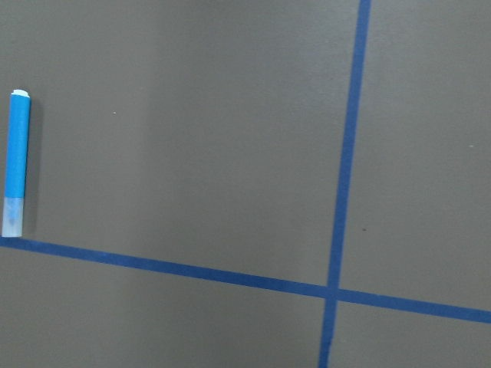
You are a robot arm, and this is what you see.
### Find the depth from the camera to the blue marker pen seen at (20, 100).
approx. 32.1 cm

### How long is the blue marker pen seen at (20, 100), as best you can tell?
approx. 13.4 cm

